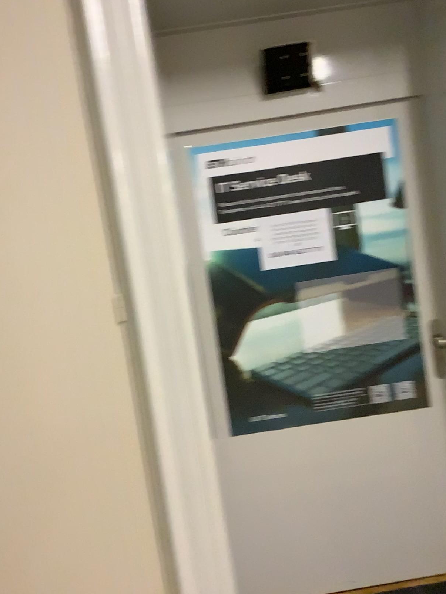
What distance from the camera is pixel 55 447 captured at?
1776 millimetres

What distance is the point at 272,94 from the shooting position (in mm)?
2266

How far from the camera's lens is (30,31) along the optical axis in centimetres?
166

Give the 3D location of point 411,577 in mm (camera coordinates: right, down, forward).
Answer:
(788, 1174, 2490)

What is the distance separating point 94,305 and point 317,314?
0.99 m

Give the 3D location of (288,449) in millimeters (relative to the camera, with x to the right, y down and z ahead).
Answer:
(272, 628, 2438)

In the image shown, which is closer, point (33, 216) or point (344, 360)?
point (33, 216)

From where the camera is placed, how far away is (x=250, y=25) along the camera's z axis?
2.21 m

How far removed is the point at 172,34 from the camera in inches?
86.5

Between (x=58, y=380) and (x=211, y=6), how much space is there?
135cm

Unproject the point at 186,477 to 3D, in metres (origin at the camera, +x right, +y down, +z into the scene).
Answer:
(-0.11, 0.53, 1.75)

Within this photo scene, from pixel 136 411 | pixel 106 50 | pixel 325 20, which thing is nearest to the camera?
pixel 106 50

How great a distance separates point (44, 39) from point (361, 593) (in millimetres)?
2342

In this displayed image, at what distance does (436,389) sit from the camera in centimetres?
241

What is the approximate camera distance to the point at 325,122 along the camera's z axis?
2292 millimetres

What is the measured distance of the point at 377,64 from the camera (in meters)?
2.25

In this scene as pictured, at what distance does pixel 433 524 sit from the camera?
2.47m

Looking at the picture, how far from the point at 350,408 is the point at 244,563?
0.78 meters

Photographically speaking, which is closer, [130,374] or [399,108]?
[130,374]

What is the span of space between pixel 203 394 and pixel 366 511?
3.77 ft

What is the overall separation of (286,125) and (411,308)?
0.89 meters

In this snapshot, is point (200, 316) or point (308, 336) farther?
point (308, 336)

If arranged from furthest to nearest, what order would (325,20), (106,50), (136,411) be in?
1. (325,20)
2. (136,411)
3. (106,50)
